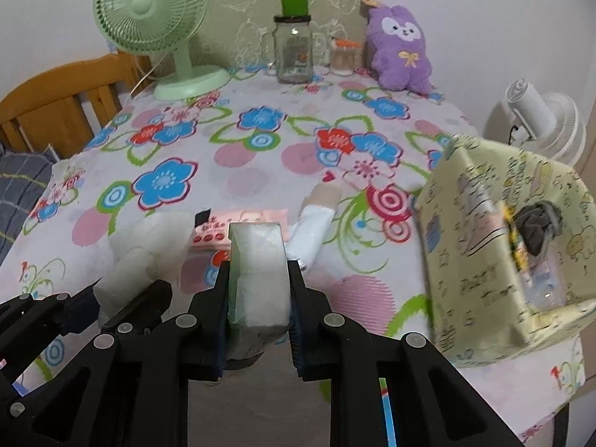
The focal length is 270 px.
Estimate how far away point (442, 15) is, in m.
0.418
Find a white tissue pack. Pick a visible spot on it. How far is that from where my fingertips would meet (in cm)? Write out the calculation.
Where the fingertips would meet: at (260, 276), depth ≈ 12.9 cm
White tissue pack: at (258, 274), depth ≈ 9.5 cm
Ahead = object depth − fingertip depth = 9.5 − 12.9 = -3.4 cm
Right of the fingertips ≈ -0.1 cm
Down from the fingertips ≈ -1.0 cm
Total distance = √(ahead² + right² + down²) = √((-3.4)² + (-0.1)² + (-1.0)²) = 3.5 cm
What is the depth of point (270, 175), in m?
0.299
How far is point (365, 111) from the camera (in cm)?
39.4
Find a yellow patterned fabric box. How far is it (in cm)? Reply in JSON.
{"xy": [478, 252], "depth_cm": 11.5}
